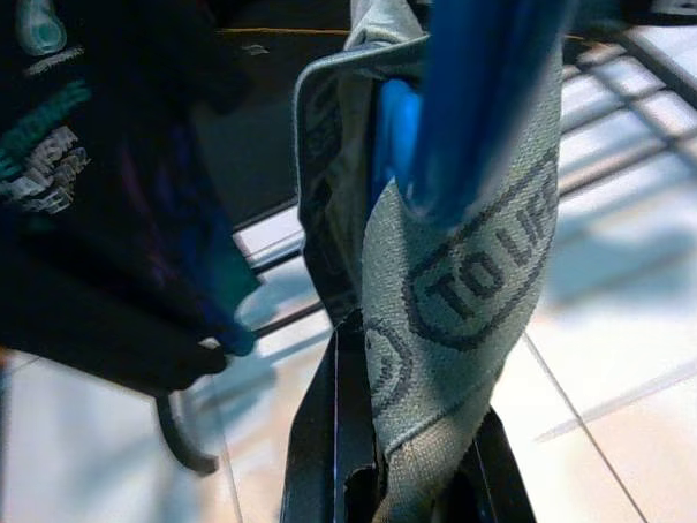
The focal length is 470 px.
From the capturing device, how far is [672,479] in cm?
65.9

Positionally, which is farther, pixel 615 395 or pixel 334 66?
pixel 615 395

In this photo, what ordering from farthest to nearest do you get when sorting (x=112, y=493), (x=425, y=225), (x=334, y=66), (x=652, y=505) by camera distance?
(x=112, y=493) → (x=652, y=505) → (x=334, y=66) → (x=425, y=225)

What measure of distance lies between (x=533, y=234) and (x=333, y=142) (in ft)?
0.173

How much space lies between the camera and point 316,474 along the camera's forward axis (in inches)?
2.52

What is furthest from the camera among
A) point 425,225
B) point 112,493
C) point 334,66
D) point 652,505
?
point 112,493

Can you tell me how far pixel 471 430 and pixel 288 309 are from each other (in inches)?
34.11

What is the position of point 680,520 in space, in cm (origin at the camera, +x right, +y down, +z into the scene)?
(44.1, 34.4, 63.7)

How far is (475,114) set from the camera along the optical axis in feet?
0.186

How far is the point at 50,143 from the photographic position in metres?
0.436

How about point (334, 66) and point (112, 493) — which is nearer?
point (334, 66)

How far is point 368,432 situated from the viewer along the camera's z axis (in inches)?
2.59

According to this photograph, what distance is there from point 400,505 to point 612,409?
781 mm

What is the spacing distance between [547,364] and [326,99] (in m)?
0.774

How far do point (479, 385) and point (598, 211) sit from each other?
36.16 inches

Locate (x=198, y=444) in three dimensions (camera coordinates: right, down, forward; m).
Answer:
(-0.272, 0.330, 0.845)

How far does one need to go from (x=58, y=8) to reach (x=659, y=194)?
0.935m

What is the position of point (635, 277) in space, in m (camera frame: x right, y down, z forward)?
(0.483, 0.026, 0.801)

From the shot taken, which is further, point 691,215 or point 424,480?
point 691,215

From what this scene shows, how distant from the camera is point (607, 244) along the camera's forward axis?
32.89 inches

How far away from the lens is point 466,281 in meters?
0.064

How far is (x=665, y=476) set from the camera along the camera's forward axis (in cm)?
66.2

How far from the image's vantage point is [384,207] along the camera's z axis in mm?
67
